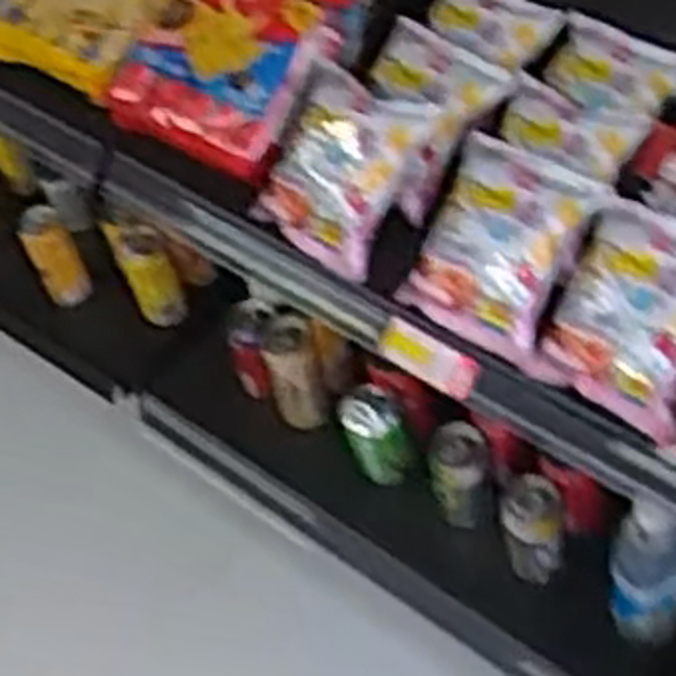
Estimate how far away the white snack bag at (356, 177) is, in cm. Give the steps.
Endpoints: (416, 97), (328, 274)
Physical size ≈ 18.7 cm
Apparent size = √((416 - 328)² + (274 - 97)²) = 198 px
Focal length ≈ 1310 px
Depth = focal length × physical size / apparent size = 1310 × 18.7 / 198 = 123.7 cm
